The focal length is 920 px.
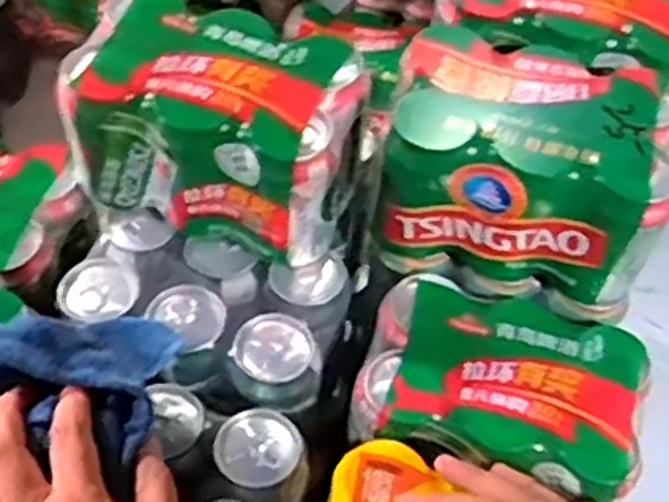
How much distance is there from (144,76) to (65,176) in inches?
5.41

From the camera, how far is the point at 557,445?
0.596 m

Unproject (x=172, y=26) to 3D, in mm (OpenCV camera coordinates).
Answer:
(-112, -155, 645)

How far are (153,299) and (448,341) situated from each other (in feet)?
0.701

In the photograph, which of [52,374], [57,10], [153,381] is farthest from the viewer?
[57,10]

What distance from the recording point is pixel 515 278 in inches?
26.17

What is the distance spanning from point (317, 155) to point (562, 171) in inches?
6.12

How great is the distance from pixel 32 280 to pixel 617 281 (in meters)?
0.414

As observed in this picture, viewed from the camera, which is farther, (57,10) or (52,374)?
(57,10)

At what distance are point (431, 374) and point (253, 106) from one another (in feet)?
0.703

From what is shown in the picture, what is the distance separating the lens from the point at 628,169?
1.933ft

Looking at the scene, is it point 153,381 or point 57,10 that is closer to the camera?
point 153,381

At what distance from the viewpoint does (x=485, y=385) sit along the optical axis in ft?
2.016

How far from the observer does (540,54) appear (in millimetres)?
650

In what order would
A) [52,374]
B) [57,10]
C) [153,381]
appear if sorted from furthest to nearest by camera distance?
[57,10] → [153,381] → [52,374]

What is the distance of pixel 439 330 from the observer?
0.641 metres

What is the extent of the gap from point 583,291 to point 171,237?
0.991ft

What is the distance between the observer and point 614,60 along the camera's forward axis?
662 millimetres

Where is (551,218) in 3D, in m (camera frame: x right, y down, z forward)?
(0.141, -0.021, 0.597)

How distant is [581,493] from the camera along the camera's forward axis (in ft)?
1.933

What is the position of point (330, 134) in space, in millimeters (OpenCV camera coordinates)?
(-2, -76, 606)

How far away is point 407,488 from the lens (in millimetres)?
566
